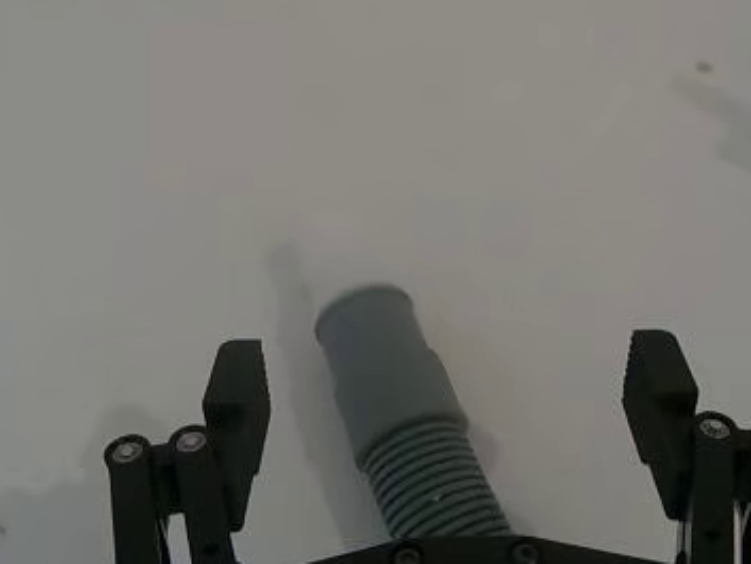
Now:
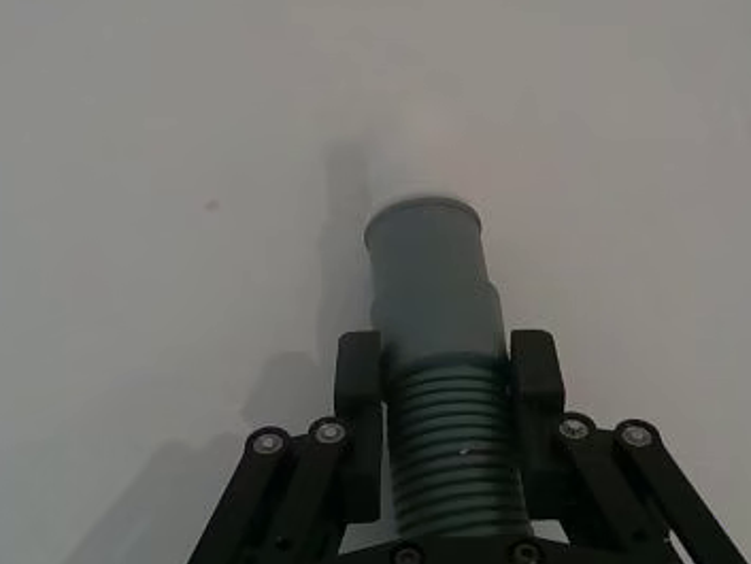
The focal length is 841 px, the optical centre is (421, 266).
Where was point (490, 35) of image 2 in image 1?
[545, 135]
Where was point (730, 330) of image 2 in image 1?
out of view
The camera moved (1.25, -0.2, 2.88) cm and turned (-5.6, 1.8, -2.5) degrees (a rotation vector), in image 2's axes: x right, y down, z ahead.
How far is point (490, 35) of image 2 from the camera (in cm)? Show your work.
In image 1: (545, 135)
Lens distortion: small
Without the rotation = (545, 135) rotated by (5.6, -1.8, 2.5) degrees = (528, 55)
Parallax in x = 528 − 490 = 38 px
Pixels from centre = 528 − 421 = 107 px
Depth = (focal length × move right − pixels from centre × move ahead) / parallax = (841 × 1.25 − 107 × 2.88) / 38 = (1051.25 − 308.16) / 38 = 743.09 / 38 = 19.6 cm
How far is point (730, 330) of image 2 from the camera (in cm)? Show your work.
In image 1: out of view, so can't triangulate
Depth by eye ≈ 17.2 cm
